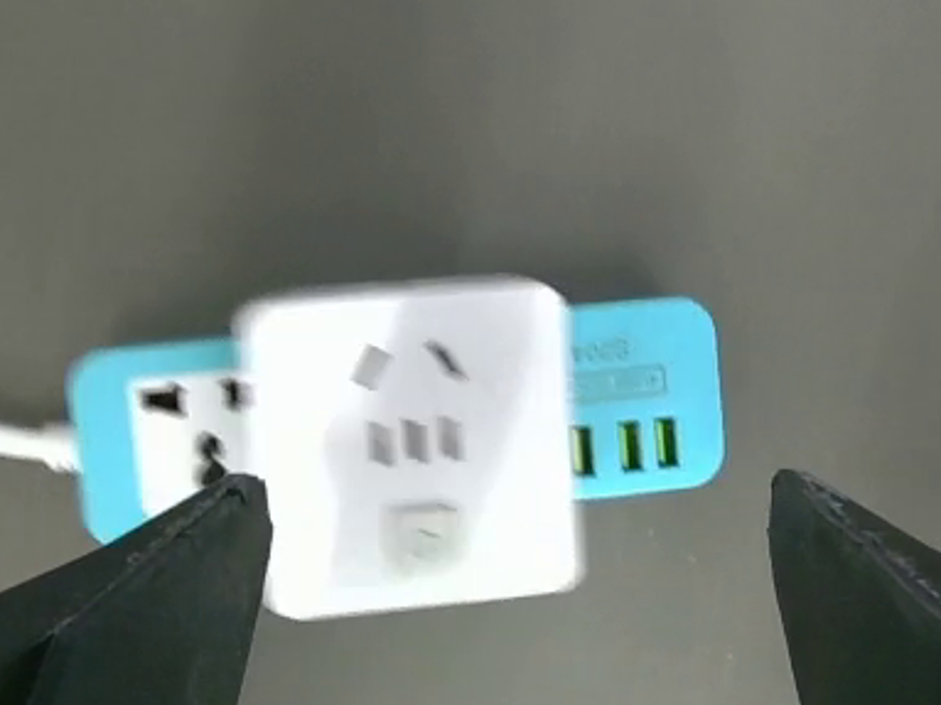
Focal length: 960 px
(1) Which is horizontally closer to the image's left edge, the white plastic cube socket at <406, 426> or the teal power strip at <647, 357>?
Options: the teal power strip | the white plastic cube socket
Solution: the white plastic cube socket
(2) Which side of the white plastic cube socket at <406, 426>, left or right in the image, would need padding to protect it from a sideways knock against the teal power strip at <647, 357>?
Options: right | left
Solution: right
